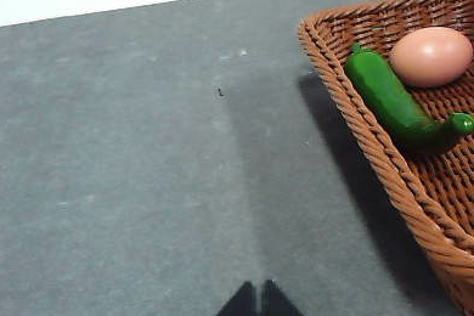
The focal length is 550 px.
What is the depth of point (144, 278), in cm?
31.2
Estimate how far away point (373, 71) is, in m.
0.386
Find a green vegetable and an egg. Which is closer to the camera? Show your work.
Green vegetable: pixel (416, 133), depth ≈ 33.7 cm
Egg: pixel (429, 56), depth ≈ 41.0 cm
Comparison: 33.7 < 41.0
Closer to the camera: green vegetable
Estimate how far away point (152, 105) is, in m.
0.495
